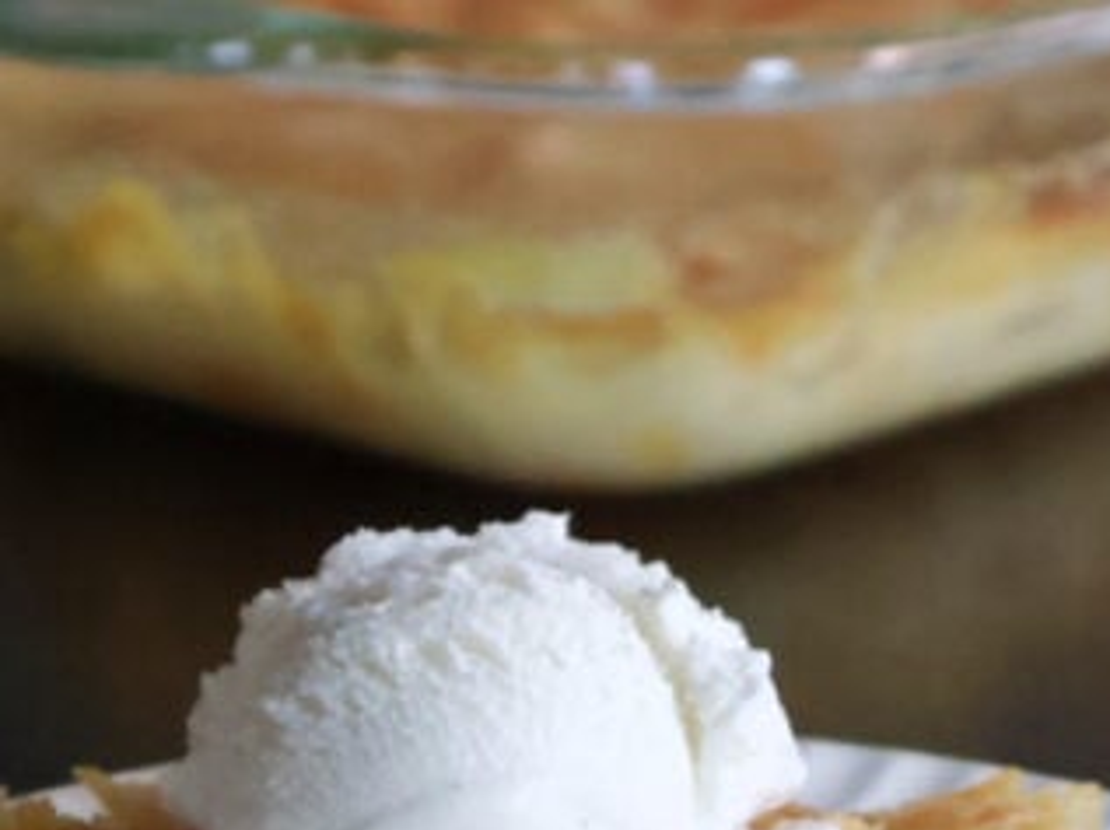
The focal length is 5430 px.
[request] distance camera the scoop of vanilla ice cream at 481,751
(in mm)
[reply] 482 mm
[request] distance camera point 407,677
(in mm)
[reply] 485 mm
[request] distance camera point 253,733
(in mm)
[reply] 491 mm
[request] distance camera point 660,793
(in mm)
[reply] 488 mm
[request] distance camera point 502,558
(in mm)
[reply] 501 mm
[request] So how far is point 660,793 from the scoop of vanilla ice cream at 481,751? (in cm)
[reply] 1.8 cm
